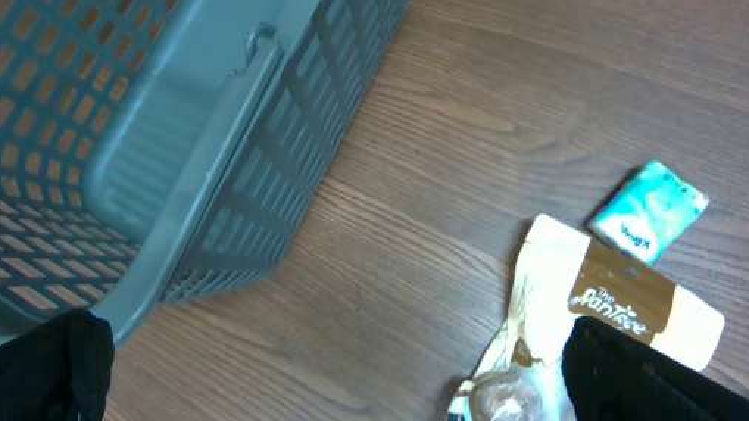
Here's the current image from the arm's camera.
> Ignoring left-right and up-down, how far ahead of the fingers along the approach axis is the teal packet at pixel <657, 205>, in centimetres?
25.5 centimetres.
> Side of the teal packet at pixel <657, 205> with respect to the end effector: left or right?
Right.
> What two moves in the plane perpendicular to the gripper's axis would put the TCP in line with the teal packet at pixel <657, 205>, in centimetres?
25.8 centimetres right / 12.0 centimetres down.
